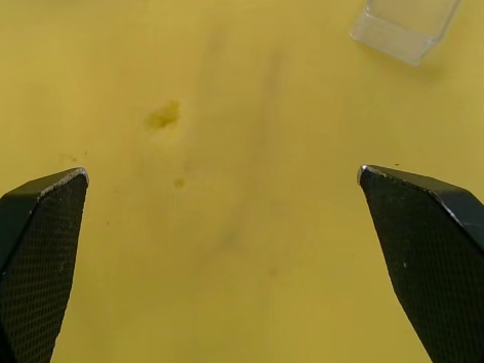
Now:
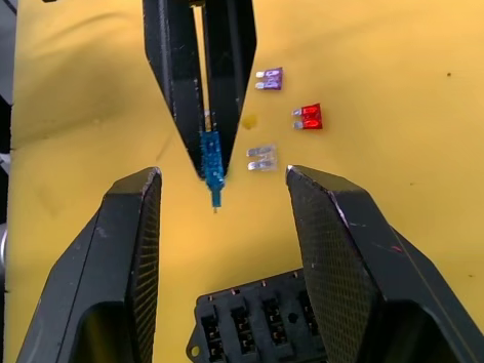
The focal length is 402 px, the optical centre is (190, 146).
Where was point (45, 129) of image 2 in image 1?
out of view
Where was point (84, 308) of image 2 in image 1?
on the gripper
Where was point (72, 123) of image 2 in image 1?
out of view
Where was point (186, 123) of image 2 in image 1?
moved
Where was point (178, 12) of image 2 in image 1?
moved
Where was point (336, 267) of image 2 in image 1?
on the gripper
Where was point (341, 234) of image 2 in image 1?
on the gripper
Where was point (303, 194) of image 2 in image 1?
on the gripper
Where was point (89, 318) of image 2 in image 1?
on the gripper
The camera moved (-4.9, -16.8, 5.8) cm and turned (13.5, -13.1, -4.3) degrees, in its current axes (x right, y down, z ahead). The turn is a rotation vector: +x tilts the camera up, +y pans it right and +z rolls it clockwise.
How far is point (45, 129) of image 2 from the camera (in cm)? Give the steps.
Same point in image 1: out of view, so can't triangulate
Estimated depth ≈ 31.4 cm
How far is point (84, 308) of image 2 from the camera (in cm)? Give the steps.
Same point in image 1: it moves with the camera, so can't triangulate
Estimated depth ≈ 5.8 cm
